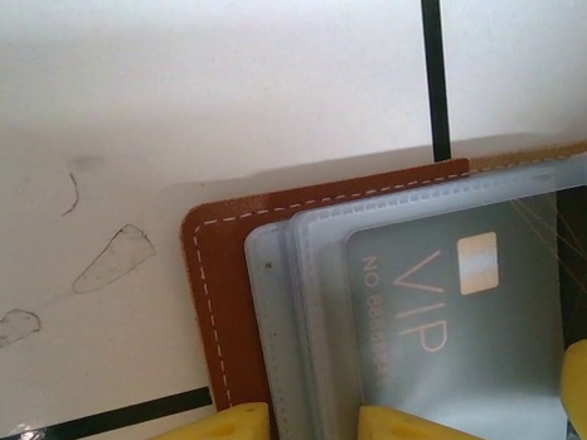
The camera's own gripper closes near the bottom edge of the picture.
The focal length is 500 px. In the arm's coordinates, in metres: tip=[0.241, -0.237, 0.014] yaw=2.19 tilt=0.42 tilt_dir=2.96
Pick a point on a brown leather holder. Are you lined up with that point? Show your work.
Brown leather holder: pixel (213, 319)
Going straight down, the gripper lands at: (315, 427)
Error right in the picture ≈ -0.017 m
Error up in the picture ≈ 0.022 m
Picture right, in the arm's axes = (cos(yaw), sin(yaw)) = (cos(2.19), sin(2.19)) = (-0.580, 0.814)
Picture up, in the arm's axes = (-sin(yaw), cos(yaw)) = (-0.814, -0.580)
Move = error right * picture right + error up * picture up = -0.017 * (-0.580, 0.814) + 0.022 * (-0.814, -0.580) = (-0.008, -0.027) m
New position = tip + move = (0.241, -0.237) + (-0.008, -0.027) = (0.233, -0.264) m
Length of the move = sqrt((-0.008)^2 + (-0.027)^2) = 0.028 m
Lined up (within 0.02 m)? 0.028 >= 0.02, so no
